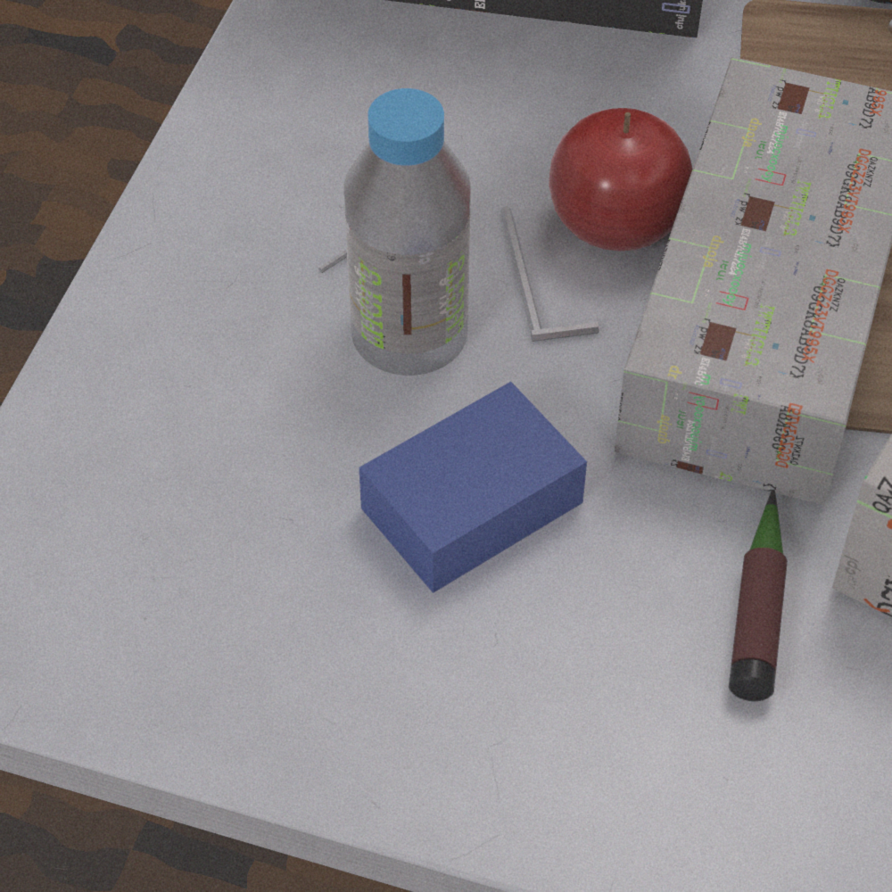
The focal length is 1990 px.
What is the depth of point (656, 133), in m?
0.88
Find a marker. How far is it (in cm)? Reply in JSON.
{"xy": [759, 611], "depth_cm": 77.4}
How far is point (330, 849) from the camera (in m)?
0.74
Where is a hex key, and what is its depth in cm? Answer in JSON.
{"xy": [528, 291], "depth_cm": 89.0}
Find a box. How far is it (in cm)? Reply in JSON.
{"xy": [766, 285], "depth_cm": 82.1}
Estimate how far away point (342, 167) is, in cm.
94.3
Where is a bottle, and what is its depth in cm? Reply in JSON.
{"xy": [408, 238], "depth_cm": 79.8}
